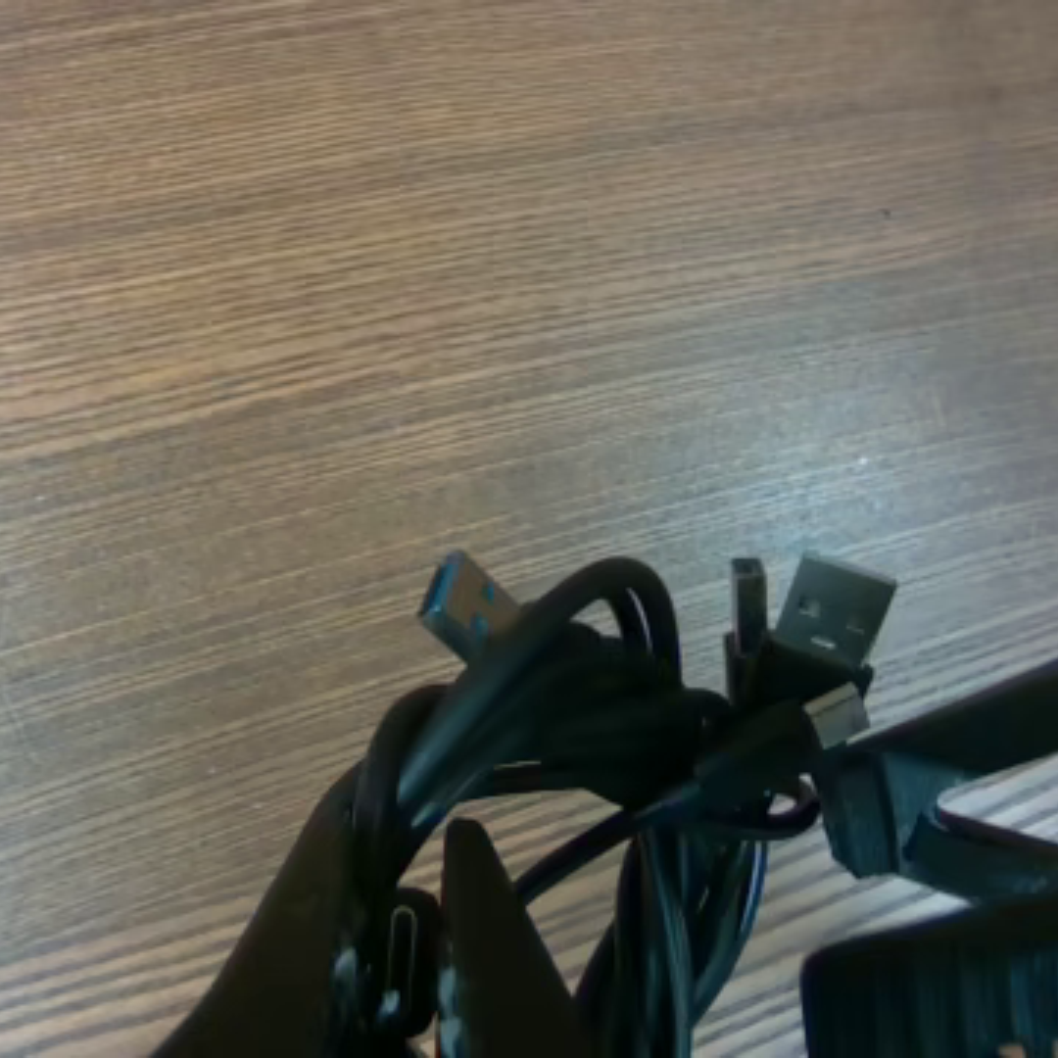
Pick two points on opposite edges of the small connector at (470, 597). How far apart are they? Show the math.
True size: about 1.0 cm
Edges: (434, 634), (490, 577)
Size in pixels = sqrt((490 - 434)^2 + (634 - 577)^2) = 80 px
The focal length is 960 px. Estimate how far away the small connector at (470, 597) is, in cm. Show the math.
Distance = focal length * true size / size in pixels = 960 * 1.0 / 80 = 12.0 cm
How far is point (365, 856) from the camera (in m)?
0.092
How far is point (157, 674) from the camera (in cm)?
24.3
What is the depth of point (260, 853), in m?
0.246
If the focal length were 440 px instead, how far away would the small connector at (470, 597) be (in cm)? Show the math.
Distance = focal length * true size / size in pixels = 440 * 1.0 / 80 = 5.5 cm
